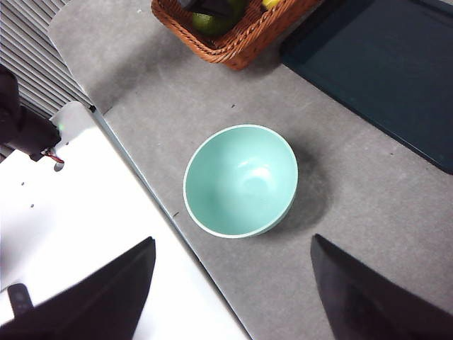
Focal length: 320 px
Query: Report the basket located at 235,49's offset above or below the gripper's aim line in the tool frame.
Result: up by 2.7 in
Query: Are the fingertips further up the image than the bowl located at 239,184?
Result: no
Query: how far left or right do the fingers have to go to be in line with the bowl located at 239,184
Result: right by 0.3 in
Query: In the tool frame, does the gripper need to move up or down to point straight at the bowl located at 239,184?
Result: down
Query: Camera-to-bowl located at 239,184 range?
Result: 14.7 in
